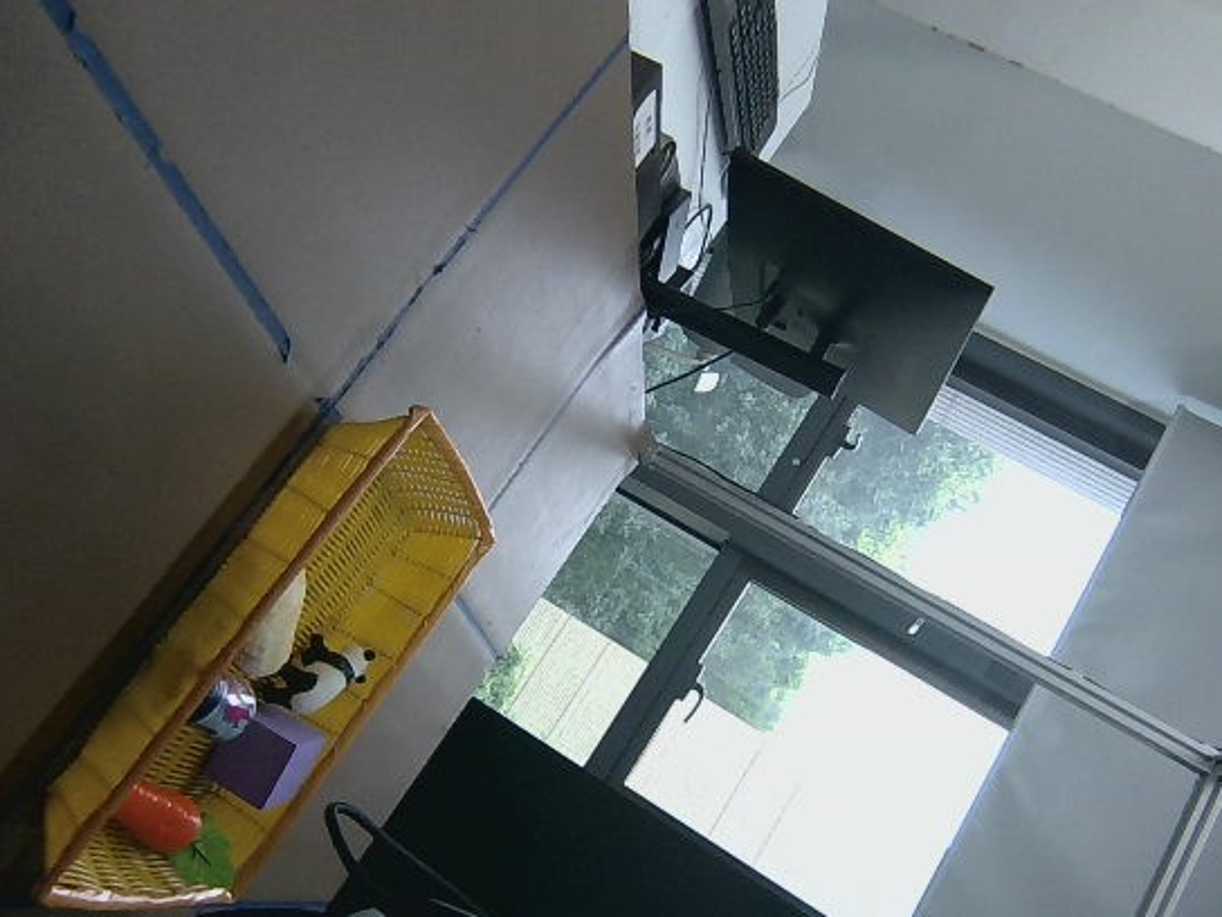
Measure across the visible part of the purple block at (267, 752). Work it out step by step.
Real size ≈ 7.7 cm
Edges: (239, 795), (293, 713)
Apparent size = √((293 − 239)² + (795 − 713)²) = 98 px
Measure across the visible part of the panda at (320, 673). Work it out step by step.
Real size ≈ 7.5 cm
Edges: (286, 707), (351, 645)
Apparent size = √((351 − 286)² + (707 − 645)²) = 90 px
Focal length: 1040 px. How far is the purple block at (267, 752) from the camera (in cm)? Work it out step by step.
Depth = focal length × real size / apparent size = 1040 × 7.7 / 98 = 81.7 cm
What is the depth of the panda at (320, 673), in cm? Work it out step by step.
Depth = focal length × real size / apparent size = 1040 × 7.5 / 90 = 86.7 cm
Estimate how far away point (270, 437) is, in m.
0.70
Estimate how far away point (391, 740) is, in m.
1.28
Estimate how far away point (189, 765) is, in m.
0.83
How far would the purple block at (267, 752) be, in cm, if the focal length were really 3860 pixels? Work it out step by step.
Depth = focal length × real size / apparent size = 3860 × 7.7 / 98 = 303.3 cm
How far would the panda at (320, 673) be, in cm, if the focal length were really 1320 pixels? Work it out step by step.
Depth = focal length × real size / apparent size = 1320 × 7.5 / 90 = 110.0 cm
